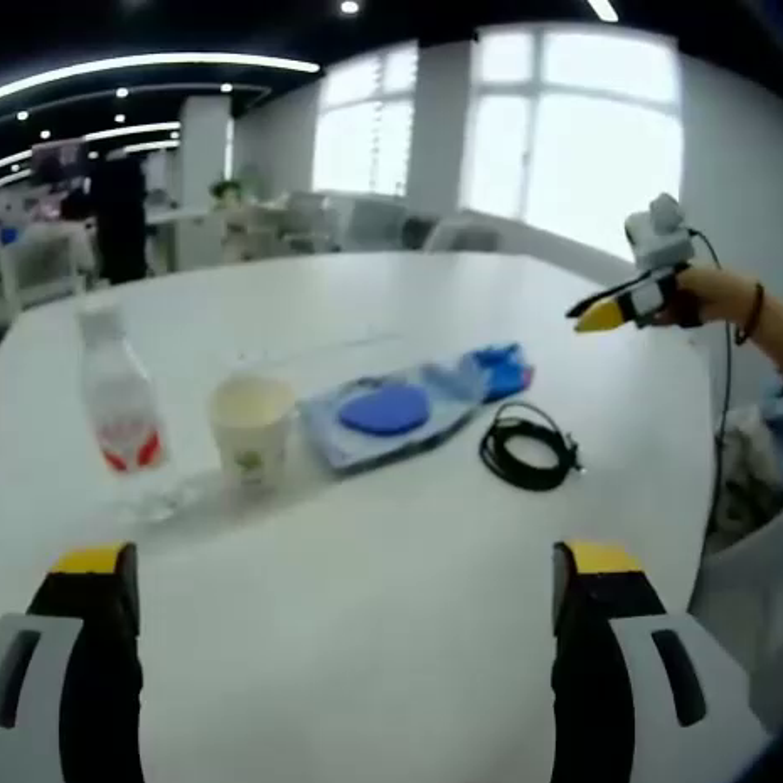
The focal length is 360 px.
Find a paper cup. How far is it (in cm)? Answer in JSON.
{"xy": [251, 408], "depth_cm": 26.3}
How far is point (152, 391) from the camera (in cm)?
21.3
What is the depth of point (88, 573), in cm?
7.0
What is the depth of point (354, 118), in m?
3.09
